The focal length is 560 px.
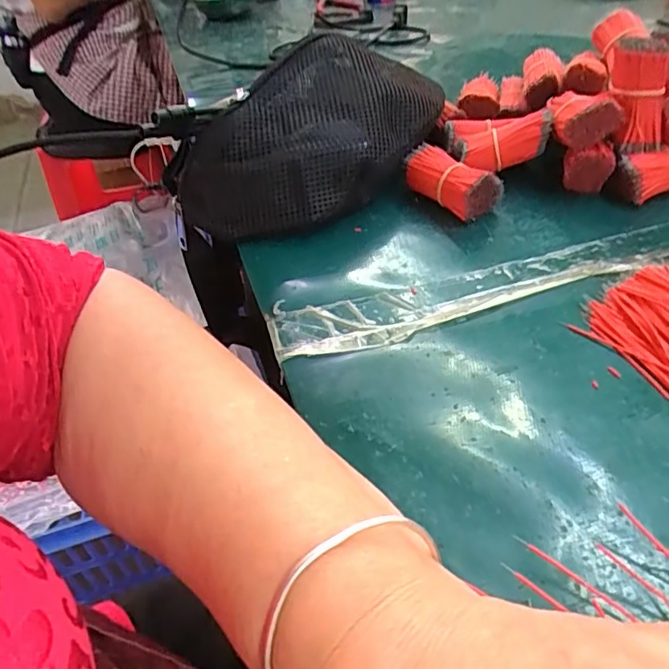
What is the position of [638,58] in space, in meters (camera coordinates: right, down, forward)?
(0.208, -0.189, 0.380)

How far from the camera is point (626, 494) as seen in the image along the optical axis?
24.3 cm

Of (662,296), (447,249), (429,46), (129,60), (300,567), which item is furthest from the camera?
(129,60)

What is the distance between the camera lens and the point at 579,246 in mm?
379

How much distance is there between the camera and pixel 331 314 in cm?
34.2

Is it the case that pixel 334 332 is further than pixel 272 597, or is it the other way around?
pixel 334 332

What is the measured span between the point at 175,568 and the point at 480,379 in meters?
0.175

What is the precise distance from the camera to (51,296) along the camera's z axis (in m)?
0.237

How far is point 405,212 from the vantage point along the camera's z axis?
425 millimetres

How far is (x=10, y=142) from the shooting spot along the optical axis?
79.57 inches

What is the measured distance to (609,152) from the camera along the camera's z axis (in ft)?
1.333

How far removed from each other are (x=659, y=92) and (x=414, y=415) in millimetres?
305

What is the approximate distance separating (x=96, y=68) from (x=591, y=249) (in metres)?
1.111

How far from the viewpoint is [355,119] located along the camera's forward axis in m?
0.412

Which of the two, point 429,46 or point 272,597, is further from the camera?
point 429,46

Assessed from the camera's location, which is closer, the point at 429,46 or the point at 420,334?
the point at 420,334

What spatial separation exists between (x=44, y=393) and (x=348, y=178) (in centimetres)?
25.5

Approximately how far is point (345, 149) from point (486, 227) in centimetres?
11.5

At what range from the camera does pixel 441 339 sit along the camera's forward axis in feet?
1.055

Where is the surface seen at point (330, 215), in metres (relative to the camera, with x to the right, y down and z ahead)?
(-0.003, -0.087, 0.406)

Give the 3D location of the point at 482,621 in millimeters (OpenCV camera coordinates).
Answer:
(42, 82, 159)

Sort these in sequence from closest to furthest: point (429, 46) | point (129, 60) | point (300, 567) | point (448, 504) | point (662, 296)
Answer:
point (300, 567) → point (448, 504) → point (662, 296) → point (429, 46) → point (129, 60)

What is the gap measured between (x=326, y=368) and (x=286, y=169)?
0.540 ft
